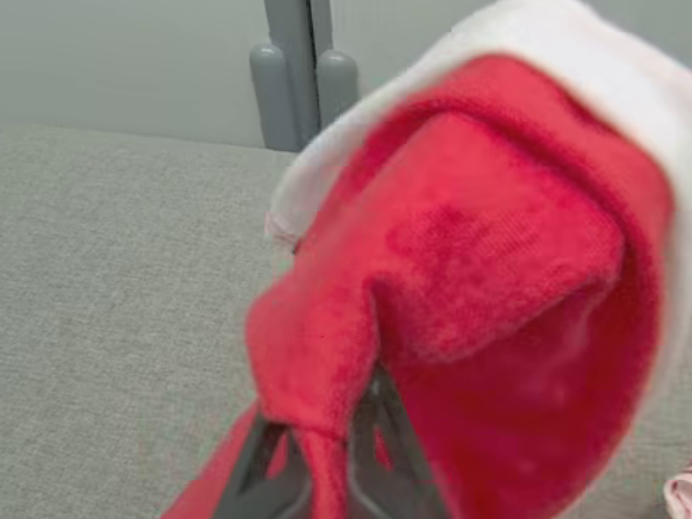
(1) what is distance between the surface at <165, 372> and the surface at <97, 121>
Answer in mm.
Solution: Approx. 627 millimeters.
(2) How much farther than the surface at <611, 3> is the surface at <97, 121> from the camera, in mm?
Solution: Approx. 245 millimeters.
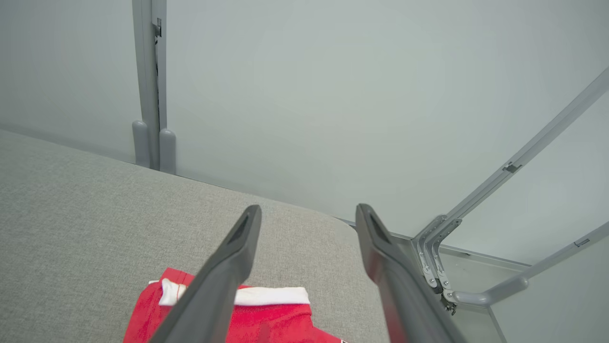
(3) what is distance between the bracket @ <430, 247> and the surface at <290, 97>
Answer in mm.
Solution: Approx. 817 millimeters.
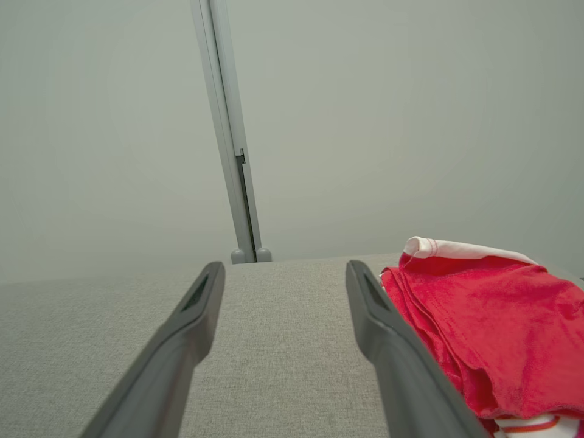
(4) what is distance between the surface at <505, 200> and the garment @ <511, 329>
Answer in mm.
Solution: Approx. 667 millimeters.
